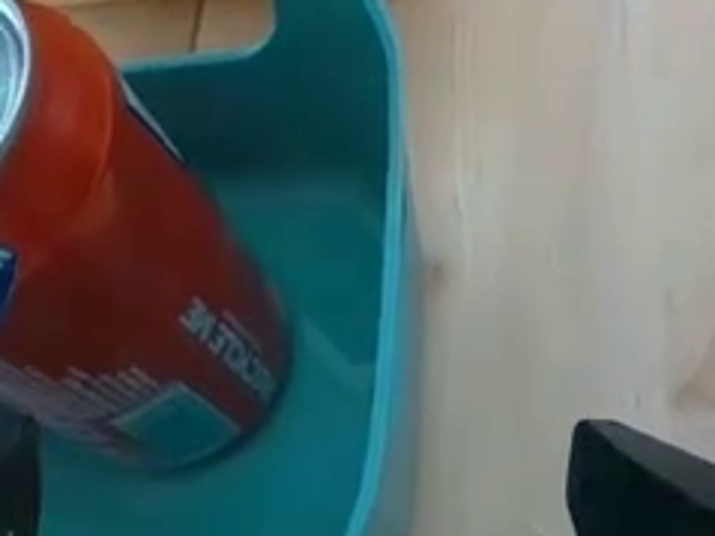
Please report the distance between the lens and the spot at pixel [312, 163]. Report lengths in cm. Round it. 26 cm.
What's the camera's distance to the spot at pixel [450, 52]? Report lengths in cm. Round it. 28 cm.
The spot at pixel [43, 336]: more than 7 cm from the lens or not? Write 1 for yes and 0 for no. 1
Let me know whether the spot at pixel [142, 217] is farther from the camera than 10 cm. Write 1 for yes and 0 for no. 1
